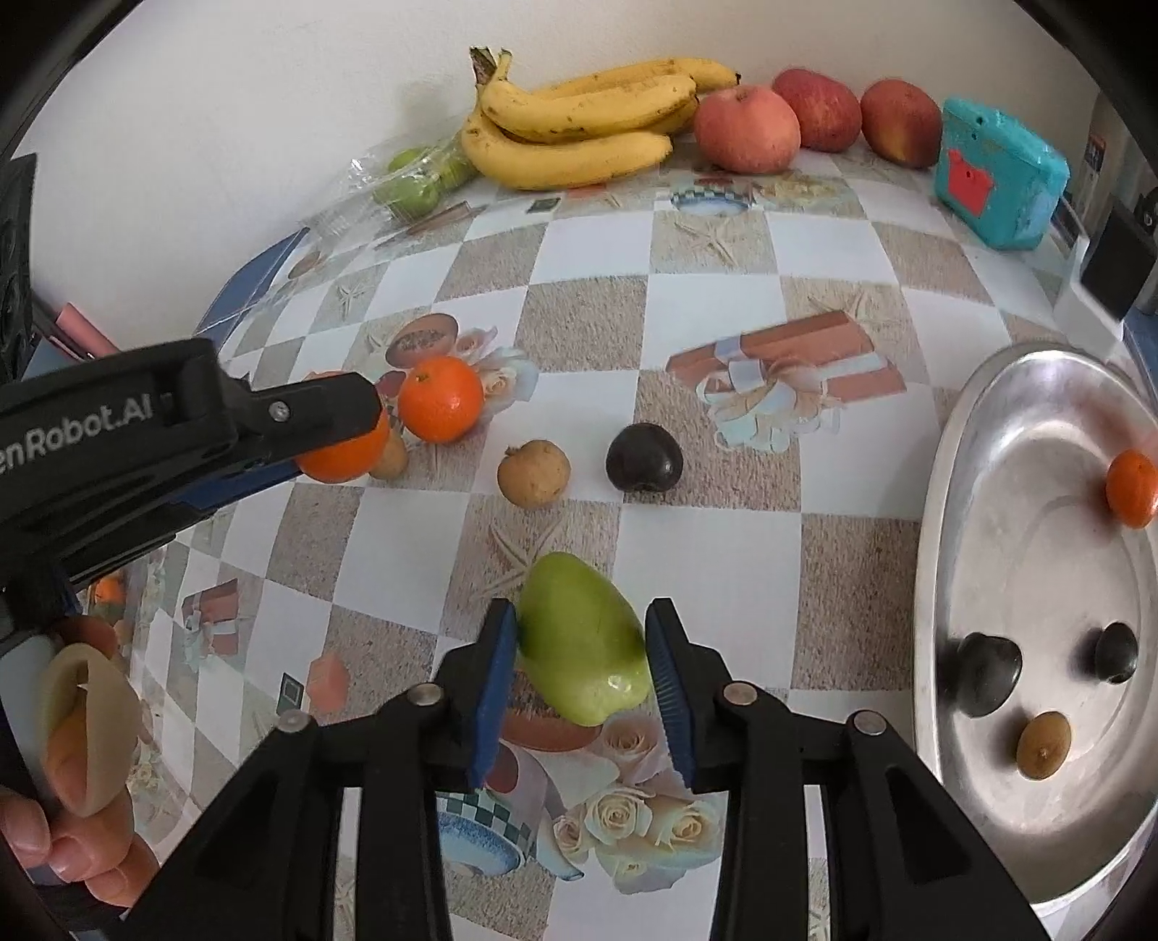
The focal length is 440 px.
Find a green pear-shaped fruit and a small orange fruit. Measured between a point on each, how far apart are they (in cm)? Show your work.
Green pear-shaped fruit: at (580, 635), depth ≈ 10.5 cm
Small orange fruit: at (440, 397), depth ≈ 17.6 cm
Gap across the image ≈ 9.5 cm
Depth gap = 17.6 − 10.5 = 7.1 cm
Distance = √(gap across the image² + depth gap²) = √(9.5² + 7.1²) = 11.9 cm
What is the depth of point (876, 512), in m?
0.134
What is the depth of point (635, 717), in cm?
13.5
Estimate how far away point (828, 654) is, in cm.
12.3
